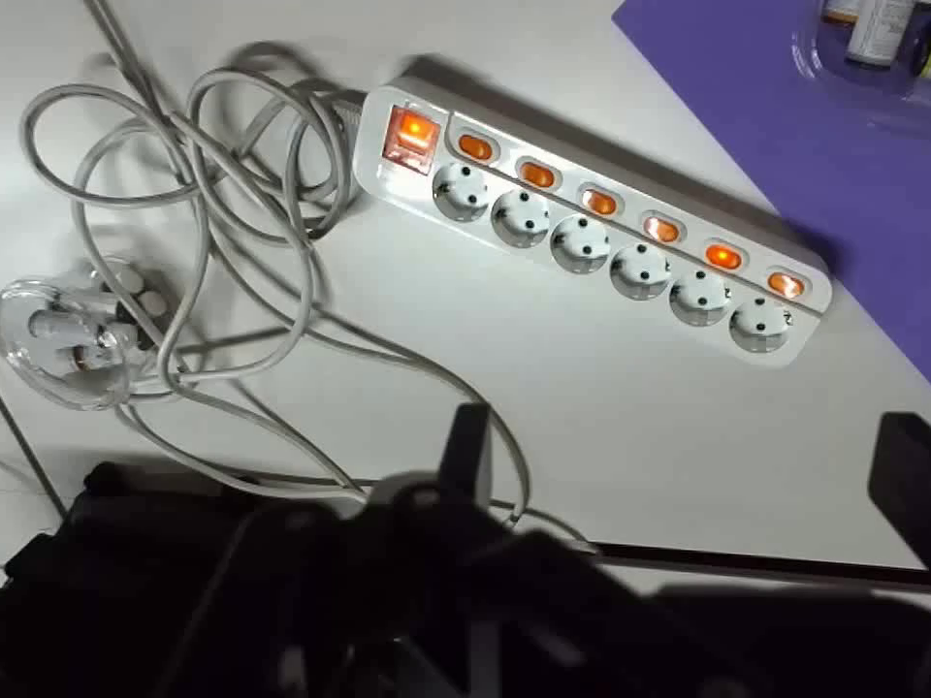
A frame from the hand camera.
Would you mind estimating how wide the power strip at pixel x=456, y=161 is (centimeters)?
approximately 7.6cm
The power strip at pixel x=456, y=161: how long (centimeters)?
approximately 31.5cm
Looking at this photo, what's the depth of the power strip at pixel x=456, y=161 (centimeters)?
approximately 44.9cm
